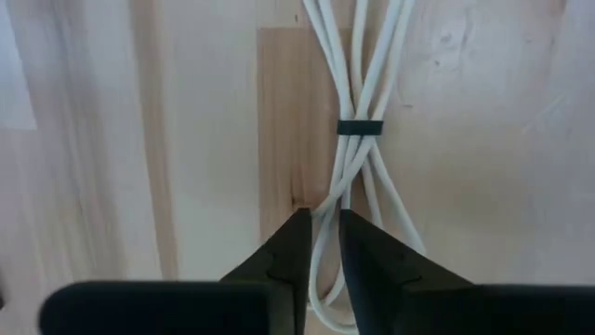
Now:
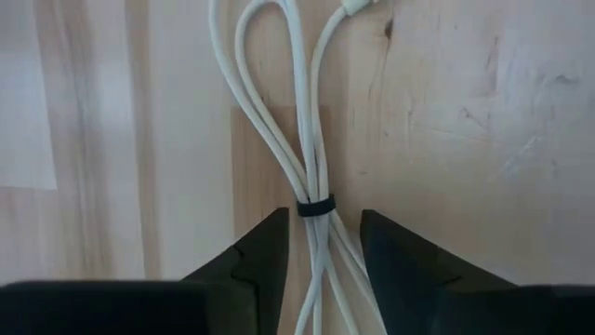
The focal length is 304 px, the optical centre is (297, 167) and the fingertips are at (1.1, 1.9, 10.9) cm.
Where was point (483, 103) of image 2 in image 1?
[549, 25]
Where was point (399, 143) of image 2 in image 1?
[450, 74]
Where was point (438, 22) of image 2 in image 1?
out of view
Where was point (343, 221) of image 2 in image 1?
[382, 157]
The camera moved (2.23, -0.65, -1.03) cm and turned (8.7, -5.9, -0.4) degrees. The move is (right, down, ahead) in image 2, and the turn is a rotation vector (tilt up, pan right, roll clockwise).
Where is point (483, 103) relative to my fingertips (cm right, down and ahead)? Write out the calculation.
Match in image 1: (549, 25)
Lens distortion: small
Without the rotation = (549, 25) rotated by (-8.7, 5.9, 0.4) degrees = (590, 69)
Parallax in x = 590 - 483 = 107 px
Pixels from centre = 590 - 297 = 293 px
Depth = (focal length * move right - pixels from centre * move ahead) / parallax = (304 * 2.23 - 293 * (-1.03)) / 107 = (677.92 - (-301.79)) / 107 = 979.71 / 107 = 9.2 cm
Right of the camera = (x - centre x) * depth / focal length = (483 - 297) * 9.2 / 304 = 5.6 cm
Down from the camera = (y - centre y) * depth / focal length = (103 - 167) * 9.2 / 304 = -1.9 cm
Offset = (right, down, depth) - fingertips = (5.6, -1.9, 9.2) - (1.1, 1.9, 10.9) = (4.5, -3.8, -1.7) cm
Between the fingers? no
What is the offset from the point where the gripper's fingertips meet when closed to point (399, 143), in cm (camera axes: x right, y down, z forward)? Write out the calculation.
Match in image 1: (450, 74)
Lens distortion: small
Without the rotation = (450, 74) rotated by (-8.7, 5.9, 0.4) degrees = (486, 120)
Parallax in x = 486 - 399 = 87 px
Pixels from centre = 486 - 297 = 189 px
Depth = (focal length * move right - pixels from centre * move ahead) / parallax = (304 * 2.23 - 189 * (-1.03)) / 87 = (677.92 - (-194.67)) / 87 = 872.59 / 87 = 10.0 cm
Right of the camera = (x - centre x) * depth / focal length = (399 - 297) * 10.0 / 304 = 3.4 cm
Down from the camera = (y - centre y) * depth / focal length = (143 - 167) * 10.0 / 304 = -0.8 cm
Offset = (right, down, depth) - fingertips = (3.4, -0.8, 10.0) - (1.1, 1.9, 10.9) = (2.3, -2.7, -0.9) cm
Between the fingers? no
